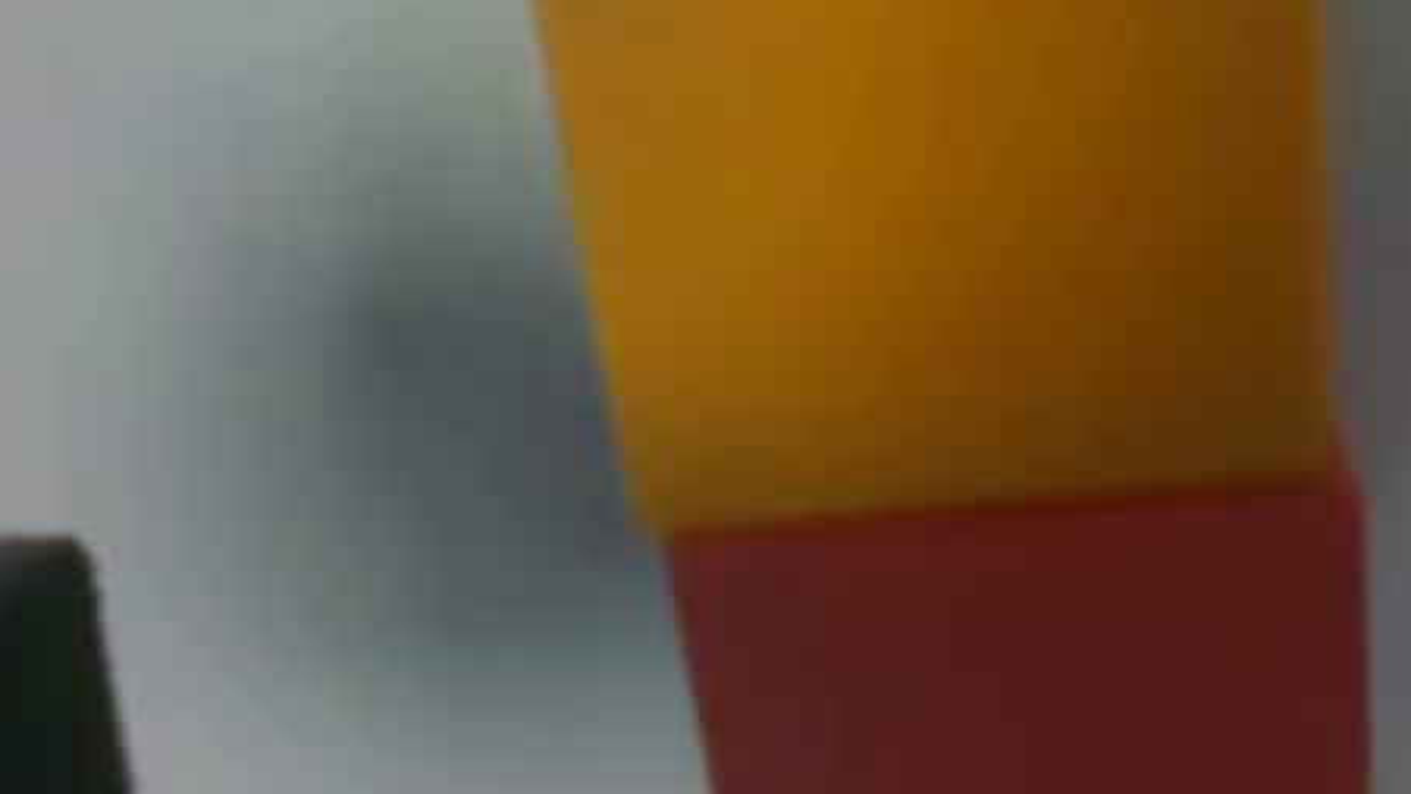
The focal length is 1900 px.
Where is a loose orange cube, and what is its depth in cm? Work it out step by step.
Location: (932, 155)
Opposite edges: (562, 124), (1314, 56)
Span in pixels = √((1314 - 562)² + (124 - 56)²) = 755 px
Physical span ≈ 4.1 cm
Depth = focal length × physical span / span in pixels = 1900 × 4.1 / 755 = 10.3 cm
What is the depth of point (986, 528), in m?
0.116
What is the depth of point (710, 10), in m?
0.103
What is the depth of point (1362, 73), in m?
0.147
